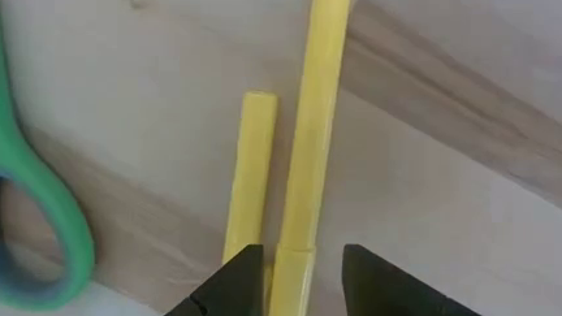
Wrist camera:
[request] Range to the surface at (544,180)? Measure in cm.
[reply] 12.4
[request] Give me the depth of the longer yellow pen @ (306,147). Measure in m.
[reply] 0.115
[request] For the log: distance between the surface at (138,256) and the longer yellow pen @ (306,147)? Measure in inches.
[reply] 2.6
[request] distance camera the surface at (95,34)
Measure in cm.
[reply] 11.6
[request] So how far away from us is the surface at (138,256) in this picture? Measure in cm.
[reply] 13.3
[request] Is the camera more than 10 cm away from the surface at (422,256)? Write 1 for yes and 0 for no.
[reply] 1
